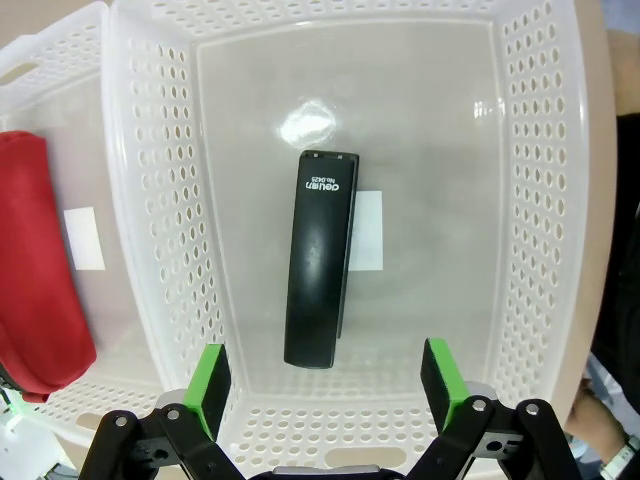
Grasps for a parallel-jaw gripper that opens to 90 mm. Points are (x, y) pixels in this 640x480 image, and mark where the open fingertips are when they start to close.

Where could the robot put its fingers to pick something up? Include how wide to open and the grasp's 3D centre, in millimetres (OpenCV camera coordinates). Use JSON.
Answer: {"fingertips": [[279, 245], [365, 255]], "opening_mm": 50, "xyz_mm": [1, 3, 208]}

